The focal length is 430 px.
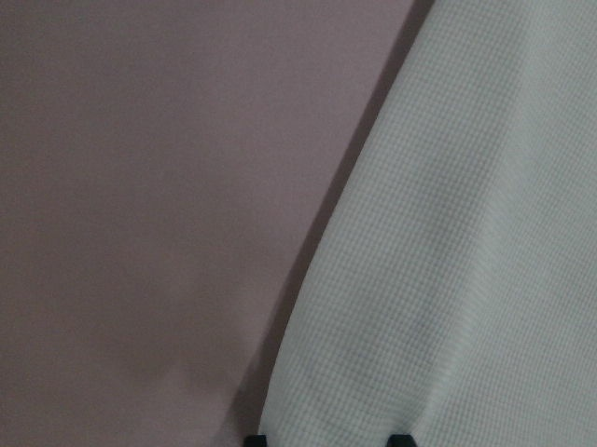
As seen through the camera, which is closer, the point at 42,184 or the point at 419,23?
the point at 42,184

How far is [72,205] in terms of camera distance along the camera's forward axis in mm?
147

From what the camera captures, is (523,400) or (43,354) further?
(523,400)

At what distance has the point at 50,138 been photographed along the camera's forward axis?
14.6 centimetres

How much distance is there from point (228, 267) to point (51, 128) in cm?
7.6

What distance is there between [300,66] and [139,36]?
58 mm

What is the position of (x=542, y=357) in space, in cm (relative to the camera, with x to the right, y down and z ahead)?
(9.9, 5.3, 17.5)

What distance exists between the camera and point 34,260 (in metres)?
0.145

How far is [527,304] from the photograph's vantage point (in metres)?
0.175

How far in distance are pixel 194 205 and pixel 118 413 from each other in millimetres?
77

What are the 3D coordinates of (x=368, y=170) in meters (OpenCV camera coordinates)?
(0.026, -0.021, 0.161)

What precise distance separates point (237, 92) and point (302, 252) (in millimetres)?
63

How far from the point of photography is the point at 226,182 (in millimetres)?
157

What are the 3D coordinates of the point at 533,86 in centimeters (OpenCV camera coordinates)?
(9.3, -5.6, 17.2)

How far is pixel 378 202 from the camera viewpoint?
0.525ft

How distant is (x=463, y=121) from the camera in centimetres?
16.5

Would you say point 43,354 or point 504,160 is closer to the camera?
point 43,354

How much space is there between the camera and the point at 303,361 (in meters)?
0.152

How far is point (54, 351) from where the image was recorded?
146mm

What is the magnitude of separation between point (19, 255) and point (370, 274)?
0.393 feet

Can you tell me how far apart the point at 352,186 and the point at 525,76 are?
0.082m
